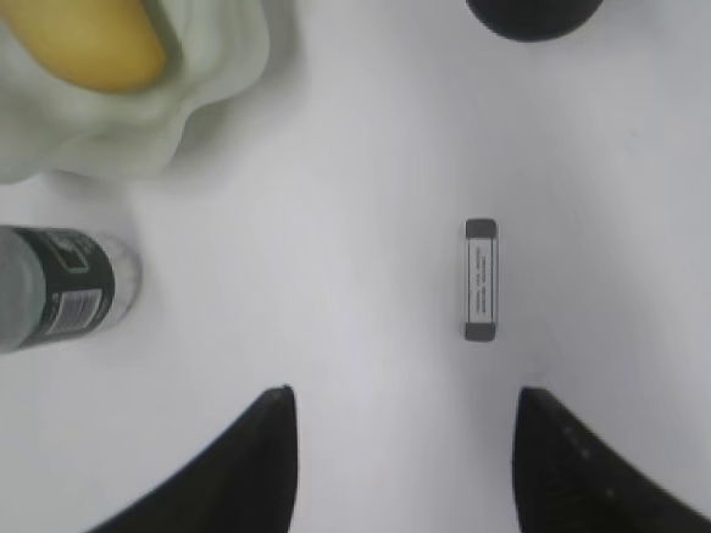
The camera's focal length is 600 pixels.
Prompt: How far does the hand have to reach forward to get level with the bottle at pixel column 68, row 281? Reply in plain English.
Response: 14.6 centimeters or so.

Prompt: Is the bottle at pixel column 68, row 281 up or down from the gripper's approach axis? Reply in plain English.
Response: Move the gripper down.

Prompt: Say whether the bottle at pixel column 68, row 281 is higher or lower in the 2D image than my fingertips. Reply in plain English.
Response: The bottle at pixel column 68, row 281 is higher in the 2D image.

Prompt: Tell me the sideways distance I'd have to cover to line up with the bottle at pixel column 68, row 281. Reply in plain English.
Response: Something like 14.5 centimeters to the left.

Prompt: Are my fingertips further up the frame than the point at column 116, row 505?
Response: Yes.

